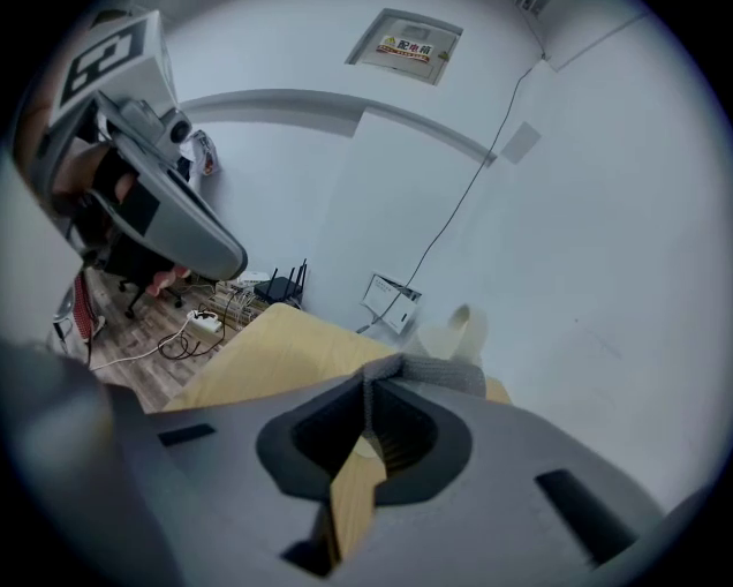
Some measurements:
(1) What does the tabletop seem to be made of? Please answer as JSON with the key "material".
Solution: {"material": "wood"}
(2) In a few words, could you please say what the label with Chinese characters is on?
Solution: On a panel in the wall
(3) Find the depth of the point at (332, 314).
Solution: About 41.8 in
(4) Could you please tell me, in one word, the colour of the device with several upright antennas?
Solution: Black
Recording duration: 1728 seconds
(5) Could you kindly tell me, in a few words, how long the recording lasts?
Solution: 1728 seconds
